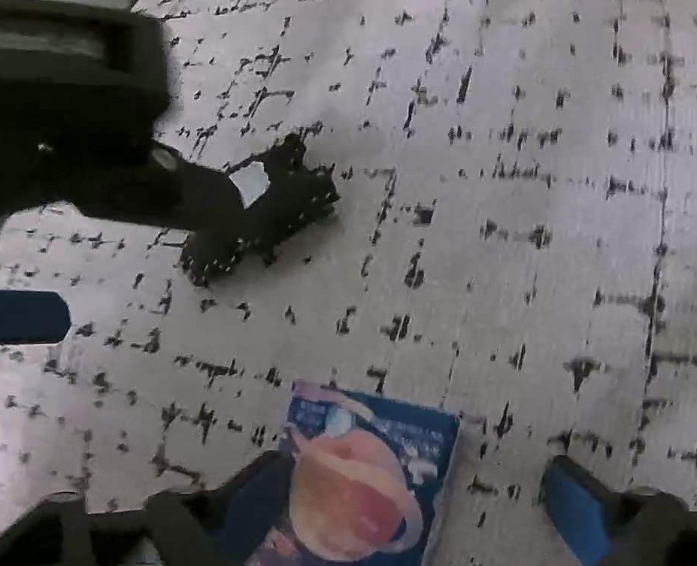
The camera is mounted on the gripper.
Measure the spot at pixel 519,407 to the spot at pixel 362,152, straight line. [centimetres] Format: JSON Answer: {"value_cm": 11.6}
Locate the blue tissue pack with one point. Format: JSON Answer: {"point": [360, 502]}
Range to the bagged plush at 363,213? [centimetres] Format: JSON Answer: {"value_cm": null}
